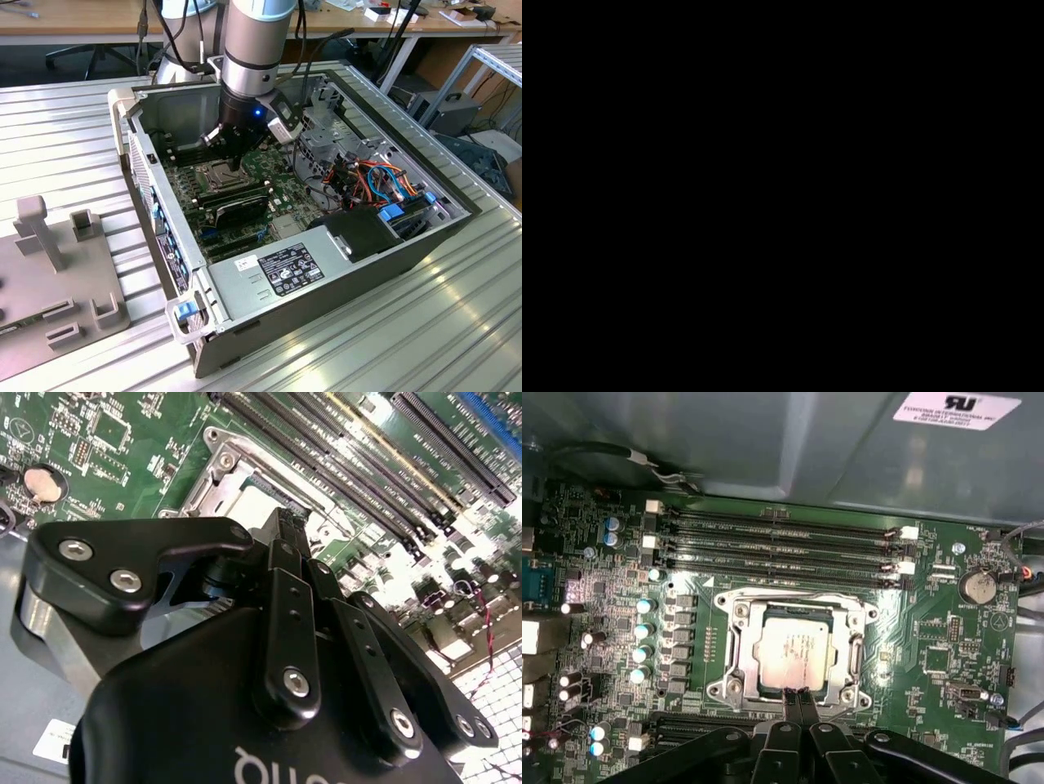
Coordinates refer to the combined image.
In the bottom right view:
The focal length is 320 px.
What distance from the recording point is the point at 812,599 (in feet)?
0.667

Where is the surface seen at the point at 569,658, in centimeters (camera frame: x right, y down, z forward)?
(-13.2, 4.0, 19.9)

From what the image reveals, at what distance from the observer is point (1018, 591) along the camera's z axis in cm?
21.2

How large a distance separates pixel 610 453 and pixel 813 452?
92 millimetres

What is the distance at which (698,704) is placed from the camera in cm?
20.3

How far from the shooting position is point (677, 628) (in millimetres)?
198

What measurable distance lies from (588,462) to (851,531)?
14.9 centimetres

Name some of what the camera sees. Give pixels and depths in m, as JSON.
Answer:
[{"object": "cpu", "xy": [793, 653], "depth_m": 0.197}, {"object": "socket", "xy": [735, 648], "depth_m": 0.198}, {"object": "green motherboard", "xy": [930, 630], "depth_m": 0.209}]

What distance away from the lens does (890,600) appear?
8.18 inches

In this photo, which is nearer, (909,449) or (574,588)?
(909,449)

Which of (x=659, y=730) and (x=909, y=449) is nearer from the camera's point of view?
(x=909, y=449)

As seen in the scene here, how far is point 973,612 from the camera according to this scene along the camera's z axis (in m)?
0.211

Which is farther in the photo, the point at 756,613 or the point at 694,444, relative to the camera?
the point at 756,613

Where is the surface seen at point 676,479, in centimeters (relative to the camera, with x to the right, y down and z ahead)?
(-5.9, -6.4, 18.0)

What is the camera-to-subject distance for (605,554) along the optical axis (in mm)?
200

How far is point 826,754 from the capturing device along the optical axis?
9.3 cm

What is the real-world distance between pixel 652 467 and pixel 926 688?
0.210 meters

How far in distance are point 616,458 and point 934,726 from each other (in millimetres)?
243
